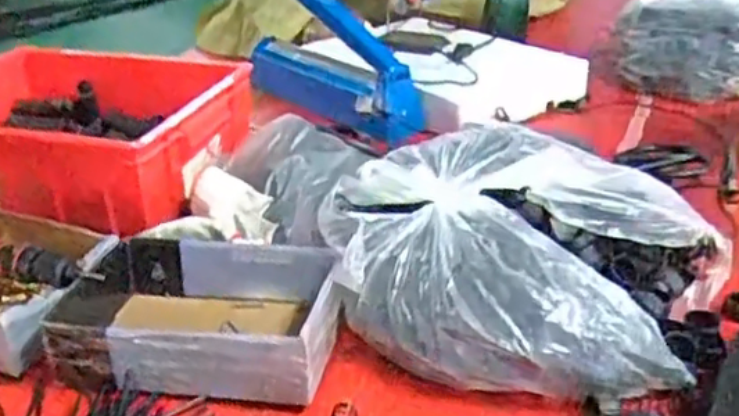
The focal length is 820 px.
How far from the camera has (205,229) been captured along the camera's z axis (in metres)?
0.884

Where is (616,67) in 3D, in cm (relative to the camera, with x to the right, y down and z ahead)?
(39.2, -22.5, 131.9)

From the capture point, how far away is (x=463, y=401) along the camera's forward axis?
70.0cm

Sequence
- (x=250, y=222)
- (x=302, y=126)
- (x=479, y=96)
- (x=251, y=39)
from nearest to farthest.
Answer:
(x=250, y=222) < (x=302, y=126) < (x=479, y=96) < (x=251, y=39)

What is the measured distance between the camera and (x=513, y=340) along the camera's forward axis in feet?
2.207

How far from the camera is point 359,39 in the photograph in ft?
4.002

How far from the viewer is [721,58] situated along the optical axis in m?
1.245

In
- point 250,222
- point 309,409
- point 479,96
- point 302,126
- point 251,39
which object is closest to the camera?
point 309,409

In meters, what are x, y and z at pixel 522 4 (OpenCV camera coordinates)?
(0.281, -0.376, 1.517)

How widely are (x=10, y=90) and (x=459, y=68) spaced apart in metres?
0.693

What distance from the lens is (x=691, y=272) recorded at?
2.698 ft

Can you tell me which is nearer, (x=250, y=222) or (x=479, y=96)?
(x=250, y=222)

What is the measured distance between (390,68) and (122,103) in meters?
0.406

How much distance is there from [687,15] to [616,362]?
814 mm

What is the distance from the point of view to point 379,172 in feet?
2.755

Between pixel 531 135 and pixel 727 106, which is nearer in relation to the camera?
pixel 531 135

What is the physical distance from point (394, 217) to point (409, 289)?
86mm

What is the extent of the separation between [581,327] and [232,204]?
0.425 m

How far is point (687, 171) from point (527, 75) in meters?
0.342

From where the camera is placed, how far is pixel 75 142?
900 mm

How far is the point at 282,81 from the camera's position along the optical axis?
1.361 meters

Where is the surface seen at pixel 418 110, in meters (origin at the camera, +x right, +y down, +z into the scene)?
(0.071, -0.144, 1.199)
